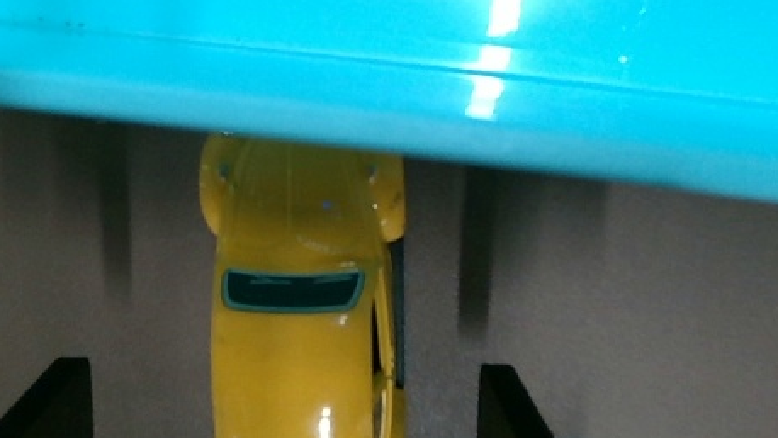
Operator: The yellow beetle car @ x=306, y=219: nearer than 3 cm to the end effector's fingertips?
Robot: no
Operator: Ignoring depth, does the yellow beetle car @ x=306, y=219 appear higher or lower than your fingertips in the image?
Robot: higher
